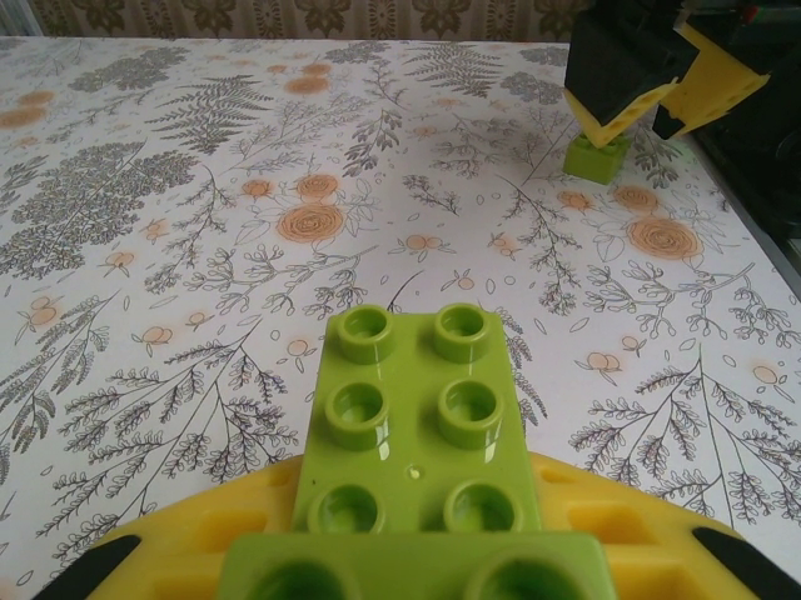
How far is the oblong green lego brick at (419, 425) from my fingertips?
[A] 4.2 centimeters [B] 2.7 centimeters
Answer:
[B]
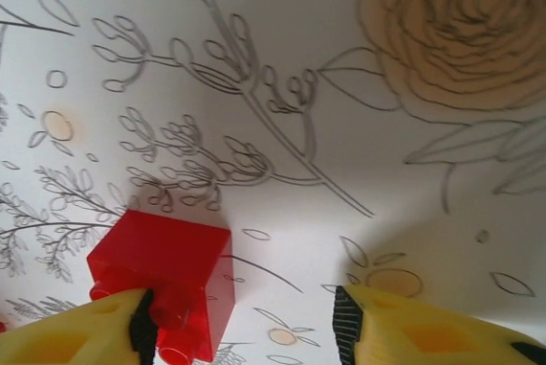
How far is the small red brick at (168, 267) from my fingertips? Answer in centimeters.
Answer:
2.2 centimeters
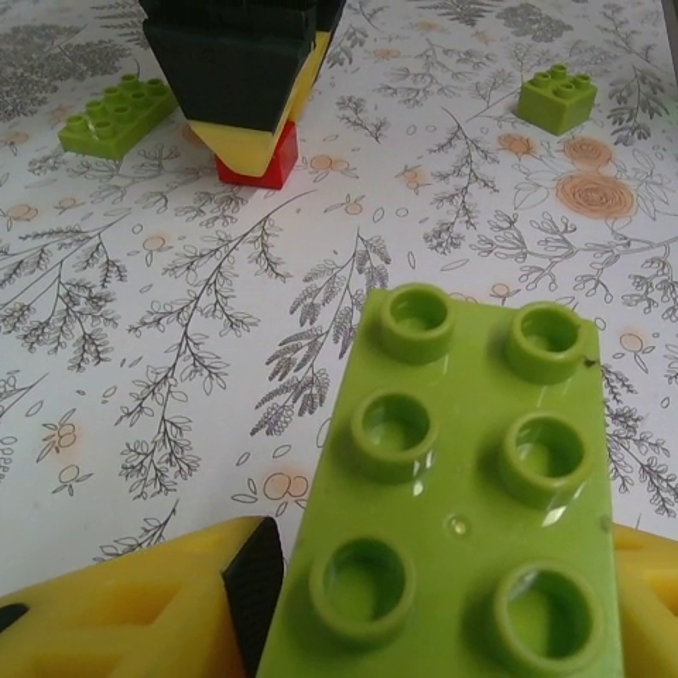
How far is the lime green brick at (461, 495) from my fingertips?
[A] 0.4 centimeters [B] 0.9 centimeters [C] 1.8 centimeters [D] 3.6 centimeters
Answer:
[D]
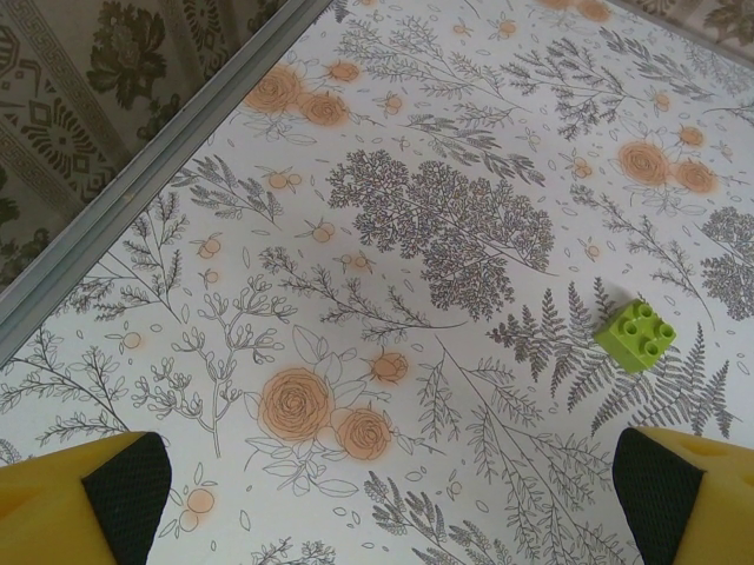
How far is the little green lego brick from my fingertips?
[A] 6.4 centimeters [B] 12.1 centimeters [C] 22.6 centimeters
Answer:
[C]
